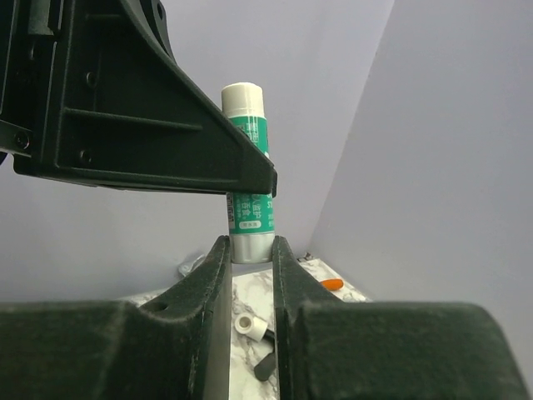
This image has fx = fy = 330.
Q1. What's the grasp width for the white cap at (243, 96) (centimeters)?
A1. Close to 1.8 centimeters.

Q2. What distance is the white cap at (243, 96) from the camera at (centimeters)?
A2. The camera is 13.6 centimeters from the white cap at (243, 96).

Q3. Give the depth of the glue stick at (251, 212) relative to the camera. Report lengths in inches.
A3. Approximately 5.2 inches.

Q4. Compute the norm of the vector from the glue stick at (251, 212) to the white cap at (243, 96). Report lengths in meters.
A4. 0.048 meters or so.

